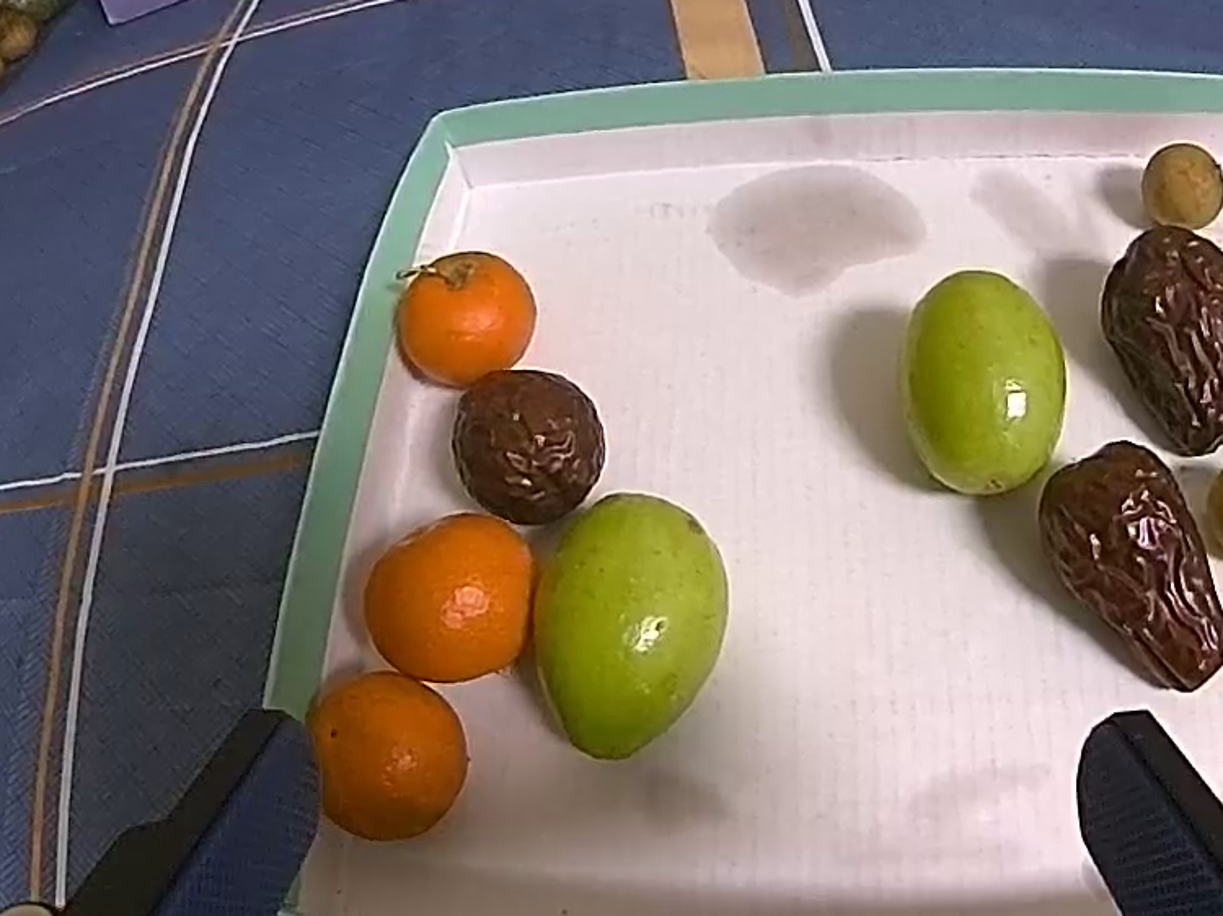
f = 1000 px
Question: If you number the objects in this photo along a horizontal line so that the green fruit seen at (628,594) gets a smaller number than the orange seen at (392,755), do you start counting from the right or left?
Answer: Right

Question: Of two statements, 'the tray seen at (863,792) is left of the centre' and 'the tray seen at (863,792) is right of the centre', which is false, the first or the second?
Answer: The first

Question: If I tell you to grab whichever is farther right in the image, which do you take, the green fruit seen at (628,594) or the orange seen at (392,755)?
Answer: The green fruit

